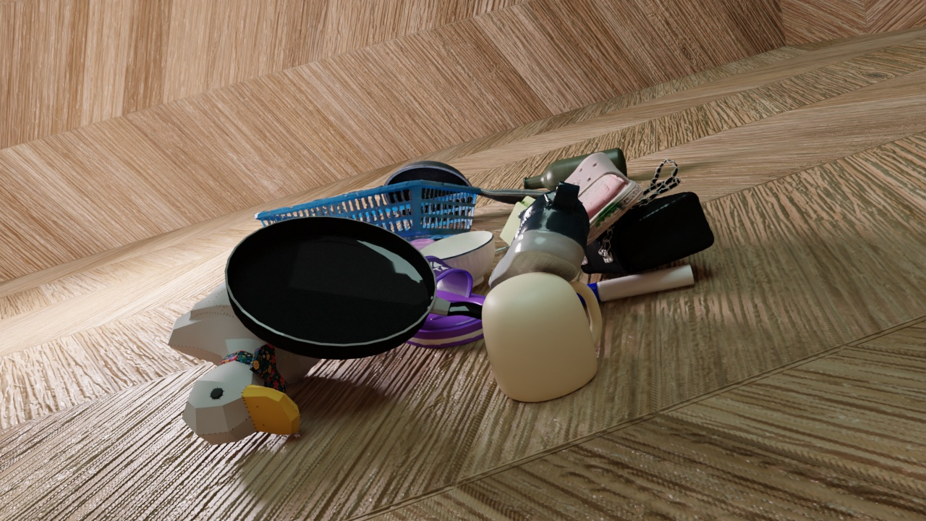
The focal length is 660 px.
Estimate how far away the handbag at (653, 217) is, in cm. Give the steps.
Edge pixels: (677, 166), (583, 272)
Actual size ≈ 16.9 cm
Apparent size = √((677 - 583)² + (272 - 166)²) = 142 px
Distance = focal length × actual size / apparent size = 660 × 16.9 / 142 = 78.5 cm
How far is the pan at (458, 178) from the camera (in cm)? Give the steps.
Edge pixels: (391, 193), (542, 194)
Actual size ≈ 30.3 cm
Apparent size = √((542 - 391)² + (194 - 193)²) = 151 px
Distance = focal length × actual size / apparent size = 660 × 30.3 / 151 = 132.4 cm
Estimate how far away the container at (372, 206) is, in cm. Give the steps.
Edge pixels: (257, 213), (473, 212)
Actual size ≈ 40.6 cm
Apparent size = √((473 - 257)² + (213 - 212)²) = 216 px
Distance = focal length × actual size / apparent size = 660 × 40.6 / 216 = 124.1 cm
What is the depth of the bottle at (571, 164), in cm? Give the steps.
Edge pixels: (523, 181), (625, 160)
Actual size ≈ 21.2 cm
Apparent size = √((625 - 523)² + (181 - 160)²) = 104 px
Distance = focal length × actual size / apparent size = 660 × 21.2 / 104 = 134.5 cm
